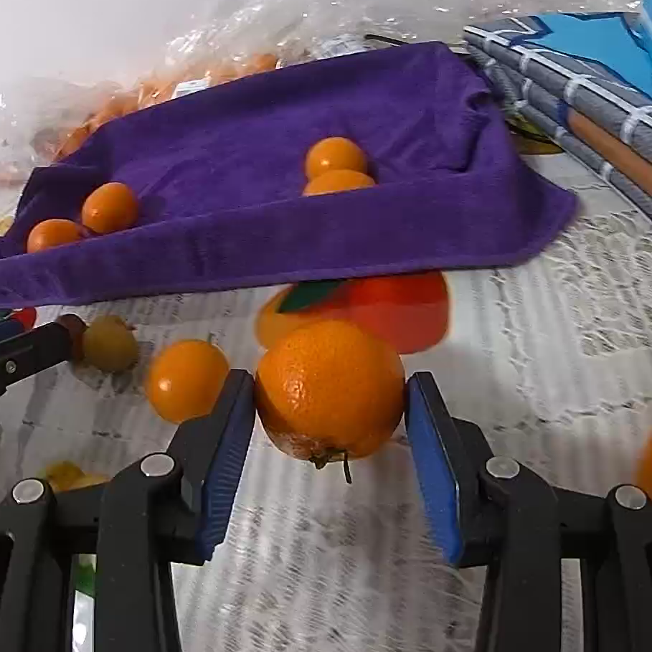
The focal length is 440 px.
[request] Next: the purple towel at (211, 166) or the orange at (331, 386), which is closer to the camera?
[reply] orange
[request] Tell me how wide the orange at (331, 386) is. (Unit: centimetres)
[reply] 3.8
